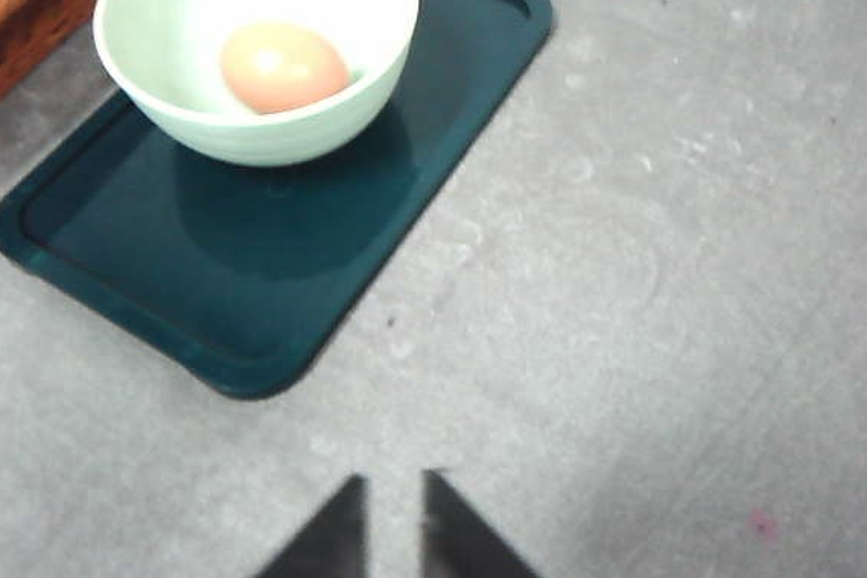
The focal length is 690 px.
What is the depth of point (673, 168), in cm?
32.1
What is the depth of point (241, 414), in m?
0.27
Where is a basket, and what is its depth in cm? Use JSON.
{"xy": [12, 12], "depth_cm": 31.3}
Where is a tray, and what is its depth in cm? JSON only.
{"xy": [233, 266], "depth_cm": 29.6}
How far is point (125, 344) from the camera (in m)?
0.28
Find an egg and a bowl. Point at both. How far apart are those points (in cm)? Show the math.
Egg: at (280, 66), depth: about 28.8 cm
Bowl: at (161, 20), depth: about 30.8 cm
Gap in the image plane: about 6.2 cm
Depth gap = 30.8 - 28.8 = 2.0 cm
Total distance = sqrt(gap in the image plane^2 + depth gap^2) = sqrt(6.2^2 + 2.0^2) = 6.5 cm
